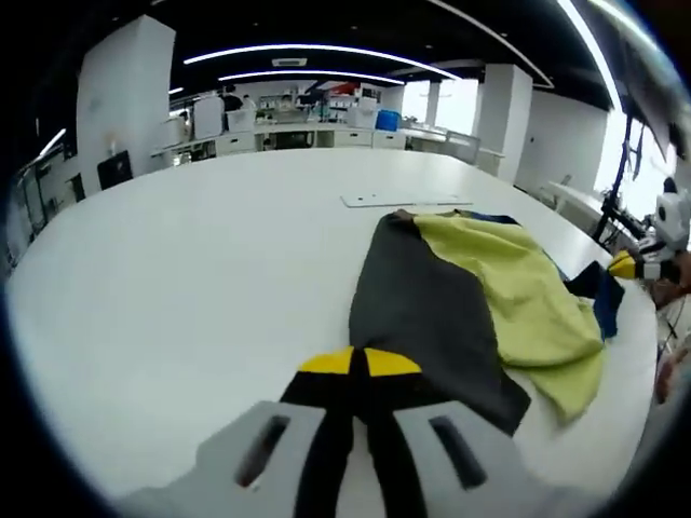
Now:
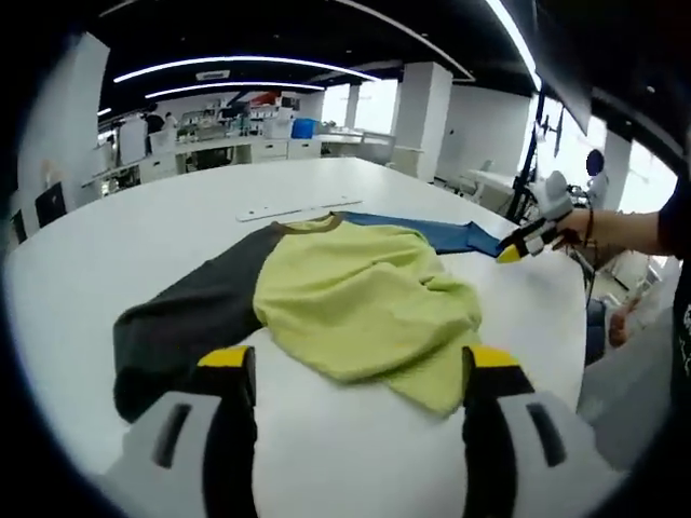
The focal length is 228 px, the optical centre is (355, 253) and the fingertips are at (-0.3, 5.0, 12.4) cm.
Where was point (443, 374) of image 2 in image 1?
[582, 383]
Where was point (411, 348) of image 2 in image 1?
[564, 352]
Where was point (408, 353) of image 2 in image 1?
[561, 356]
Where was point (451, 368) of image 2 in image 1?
[589, 380]
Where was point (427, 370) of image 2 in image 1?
[568, 375]
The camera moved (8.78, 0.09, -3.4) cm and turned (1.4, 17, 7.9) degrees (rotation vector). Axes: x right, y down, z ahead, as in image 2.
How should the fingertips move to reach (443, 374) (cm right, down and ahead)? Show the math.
Match in image 1: (582, 383)
Lens distortion: too large to triangulate
Depth ≈ 17.6 cm
Right of the camera ≈ 8.1 cm
Down from the camera ≈ 11.2 cm
From the fingertips = (right, down, depth) − fingertips = (8.1, 11.2, 17.6) − (-0.3, 5.0, 12.4) = (8.4, 6.2, 5.2) cm
Is that point where the fingertips would close? no
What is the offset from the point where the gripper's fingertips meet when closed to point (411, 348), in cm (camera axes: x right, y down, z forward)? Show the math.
Match in image 1: (564, 352)
Lens distortion: too large to triangulate
Depth ≈ 17.8 cm
Right of the camera ≈ 4.8 cm
Down from the camera ≈ 8.1 cm
From the fingertips = (right, down, depth) − fingertips = (4.8, 8.1, 17.8) − (-0.3, 5.0, 12.4) = (5.1, 3.1, 5.4) cm
Is that point where the fingertips would close? no
